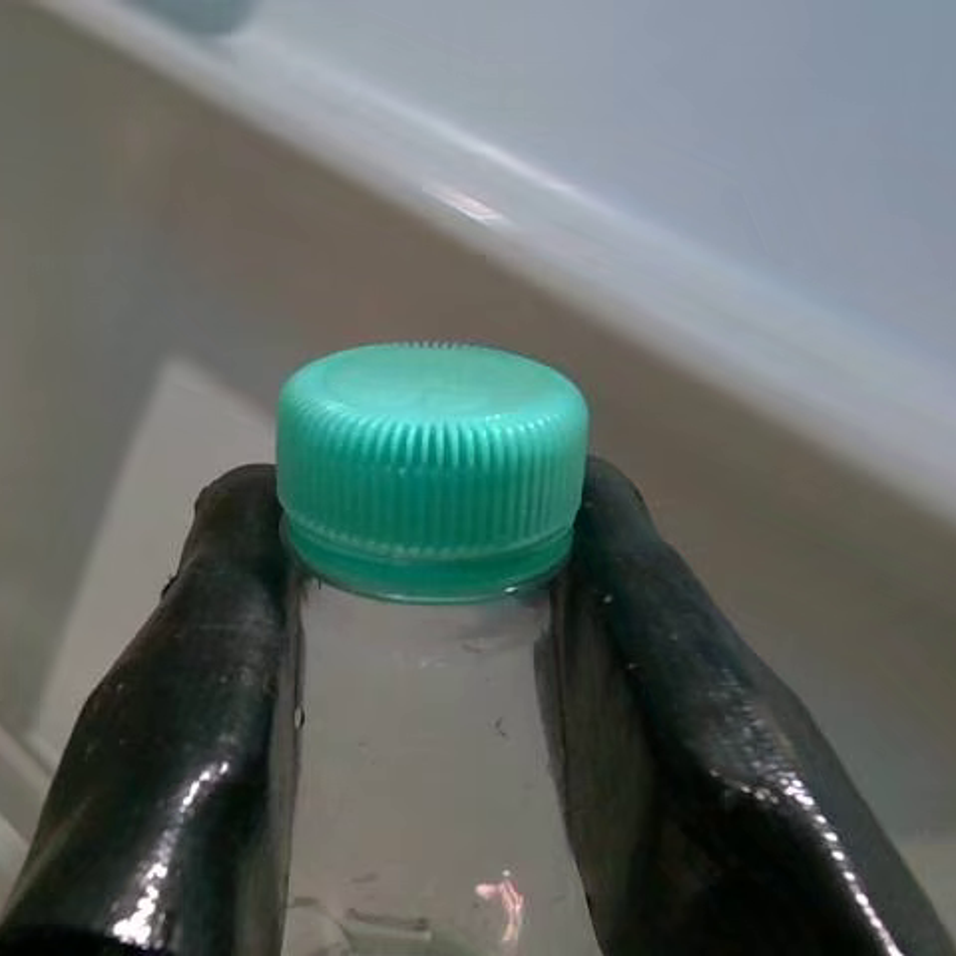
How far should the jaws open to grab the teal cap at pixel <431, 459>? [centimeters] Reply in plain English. The width across the teal cap at pixel <431, 459> works out to 2.8 cm.
